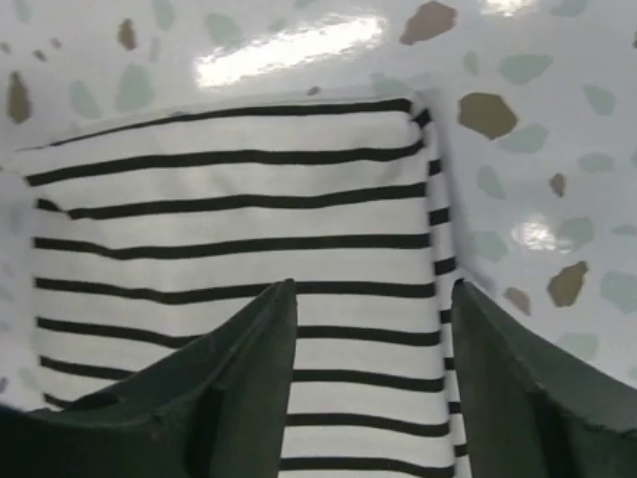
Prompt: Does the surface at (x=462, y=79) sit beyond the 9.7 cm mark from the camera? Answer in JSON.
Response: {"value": true}

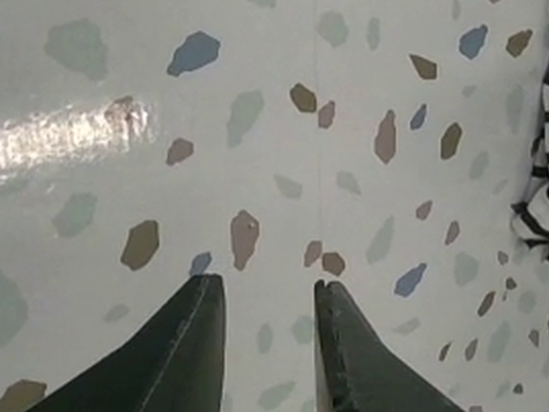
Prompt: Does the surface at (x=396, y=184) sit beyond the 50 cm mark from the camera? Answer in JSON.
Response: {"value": false}

